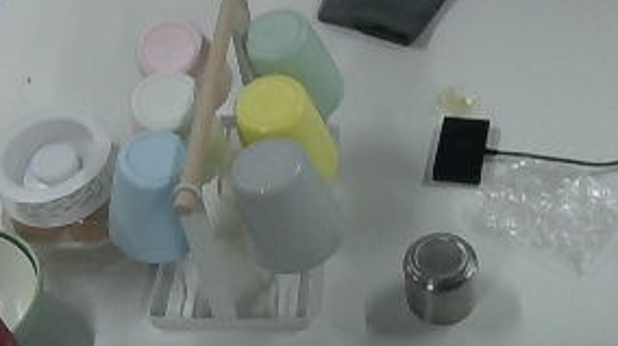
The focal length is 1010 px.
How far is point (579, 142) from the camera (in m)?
0.900
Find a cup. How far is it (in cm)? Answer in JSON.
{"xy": [275, 105], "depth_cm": 75.2}
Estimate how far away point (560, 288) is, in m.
0.802
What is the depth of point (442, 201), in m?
0.877
